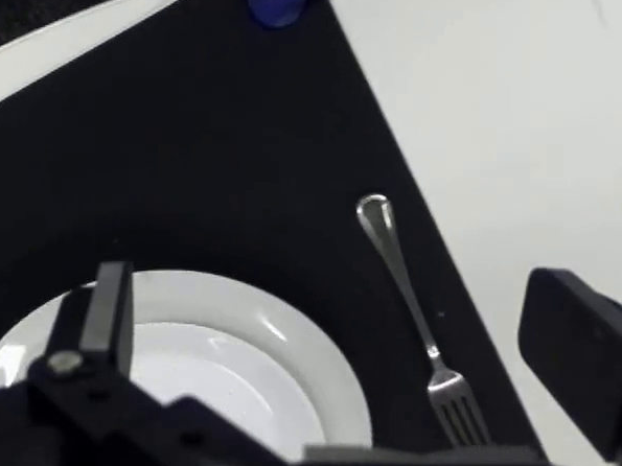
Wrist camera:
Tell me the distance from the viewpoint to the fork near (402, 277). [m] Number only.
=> 0.429
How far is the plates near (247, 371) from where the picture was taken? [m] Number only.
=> 0.414
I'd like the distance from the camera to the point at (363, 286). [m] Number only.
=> 0.429
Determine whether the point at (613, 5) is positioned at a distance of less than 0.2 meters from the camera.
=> No.
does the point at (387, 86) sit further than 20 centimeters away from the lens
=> Yes.
